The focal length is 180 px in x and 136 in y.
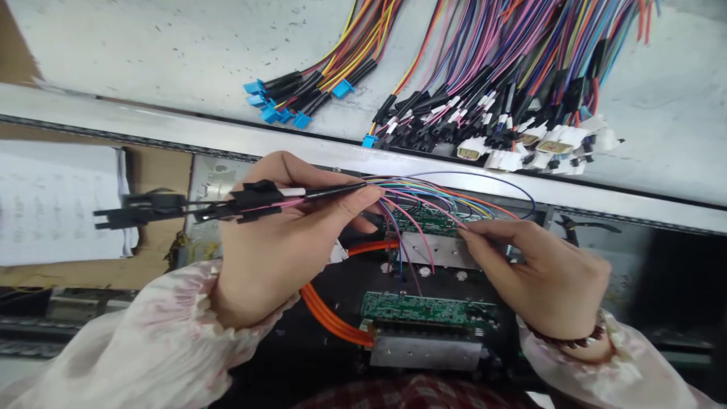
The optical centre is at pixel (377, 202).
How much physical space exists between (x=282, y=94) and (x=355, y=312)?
33.9 cm

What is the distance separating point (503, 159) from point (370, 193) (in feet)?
0.57

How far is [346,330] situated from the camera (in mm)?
181

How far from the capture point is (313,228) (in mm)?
98

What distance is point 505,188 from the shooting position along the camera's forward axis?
21.0 centimetres

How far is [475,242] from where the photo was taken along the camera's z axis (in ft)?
0.50

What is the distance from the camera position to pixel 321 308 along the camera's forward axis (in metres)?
0.18

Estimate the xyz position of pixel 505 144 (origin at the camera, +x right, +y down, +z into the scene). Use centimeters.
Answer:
(13.6, -8.2, 18.9)

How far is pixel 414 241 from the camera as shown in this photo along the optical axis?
0.17 metres

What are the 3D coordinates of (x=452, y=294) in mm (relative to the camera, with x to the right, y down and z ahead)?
(89, 143, 210)

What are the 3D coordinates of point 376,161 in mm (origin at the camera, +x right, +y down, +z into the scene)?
(-1, -60, 193)

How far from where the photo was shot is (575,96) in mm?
179

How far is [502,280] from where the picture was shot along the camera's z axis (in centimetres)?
13.7

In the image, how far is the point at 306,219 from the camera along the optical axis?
10.4cm
